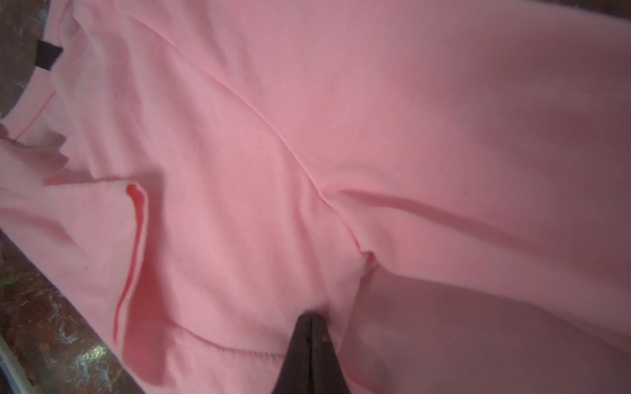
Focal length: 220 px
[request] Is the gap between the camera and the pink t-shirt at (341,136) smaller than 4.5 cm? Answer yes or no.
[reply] No
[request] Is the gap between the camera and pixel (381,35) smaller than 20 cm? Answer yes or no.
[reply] Yes
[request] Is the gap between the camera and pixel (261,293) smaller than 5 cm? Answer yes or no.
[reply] No
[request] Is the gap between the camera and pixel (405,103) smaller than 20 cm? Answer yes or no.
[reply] Yes
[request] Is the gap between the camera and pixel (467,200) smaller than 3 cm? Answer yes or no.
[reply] No
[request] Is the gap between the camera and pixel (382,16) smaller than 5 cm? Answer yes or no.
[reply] No
